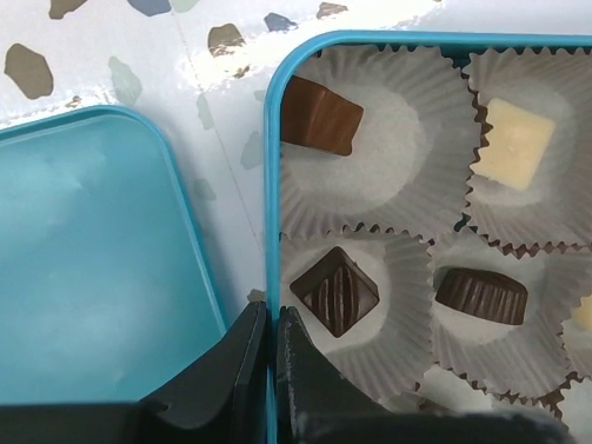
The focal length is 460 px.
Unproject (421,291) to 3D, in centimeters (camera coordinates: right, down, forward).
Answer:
(4.7, 2.6, 17.0)

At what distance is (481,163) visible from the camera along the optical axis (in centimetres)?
16.5

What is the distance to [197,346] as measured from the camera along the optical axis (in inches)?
7.43

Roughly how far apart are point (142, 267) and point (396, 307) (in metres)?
0.10

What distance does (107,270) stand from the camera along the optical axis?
0.588ft

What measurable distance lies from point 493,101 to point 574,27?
5.3 cm

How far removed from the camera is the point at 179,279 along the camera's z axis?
182 millimetres

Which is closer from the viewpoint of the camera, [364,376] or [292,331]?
[292,331]

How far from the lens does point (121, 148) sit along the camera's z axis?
0.17 meters

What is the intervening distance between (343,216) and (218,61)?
72mm

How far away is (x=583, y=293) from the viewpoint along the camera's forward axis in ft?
0.57

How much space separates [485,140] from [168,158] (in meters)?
0.11

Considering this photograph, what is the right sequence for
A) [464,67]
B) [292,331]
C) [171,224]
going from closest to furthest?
1. [292,331]
2. [464,67]
3. [171,224]

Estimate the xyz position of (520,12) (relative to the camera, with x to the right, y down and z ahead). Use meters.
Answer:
(0.085, -0.079, 0.175)

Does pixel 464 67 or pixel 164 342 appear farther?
pixel 164 342

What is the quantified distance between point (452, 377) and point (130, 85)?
0.16m

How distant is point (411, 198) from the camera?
0.17 meters

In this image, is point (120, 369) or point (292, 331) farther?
point (120, 369)

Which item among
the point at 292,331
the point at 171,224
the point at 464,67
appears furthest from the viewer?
the point at 171,224

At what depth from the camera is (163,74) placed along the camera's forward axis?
0.17 meters

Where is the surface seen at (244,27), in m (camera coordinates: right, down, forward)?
(-0.019, -0.070, 0.167)

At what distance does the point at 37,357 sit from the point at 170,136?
0.11m

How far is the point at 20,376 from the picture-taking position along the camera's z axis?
0.607ft
